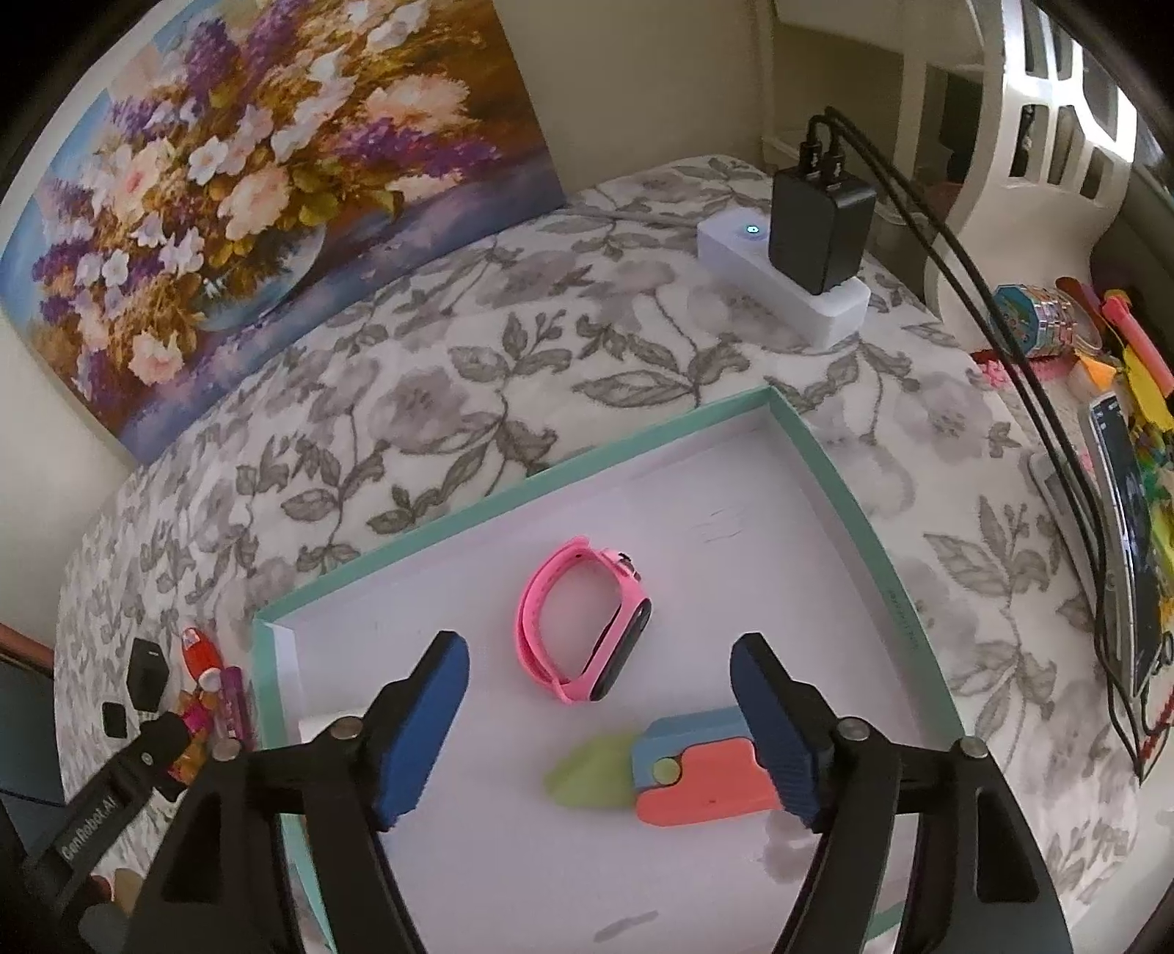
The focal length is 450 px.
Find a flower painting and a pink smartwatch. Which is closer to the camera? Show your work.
Flower painting: pixel (348, 190), depth ~ 25.7 cm
Pink smartwatch: pixel (588, 687), depth ~ 15.7 cm
Compare the depths: 15.7 < 25.7
Closer: pink smartwatch
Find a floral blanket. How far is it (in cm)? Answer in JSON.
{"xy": [564, 332], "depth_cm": 26.1}
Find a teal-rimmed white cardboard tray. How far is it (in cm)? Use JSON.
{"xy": [935, 704], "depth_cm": 12.7}
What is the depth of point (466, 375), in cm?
26.4
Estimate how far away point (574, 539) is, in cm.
19.1
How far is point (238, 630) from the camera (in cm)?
22.8
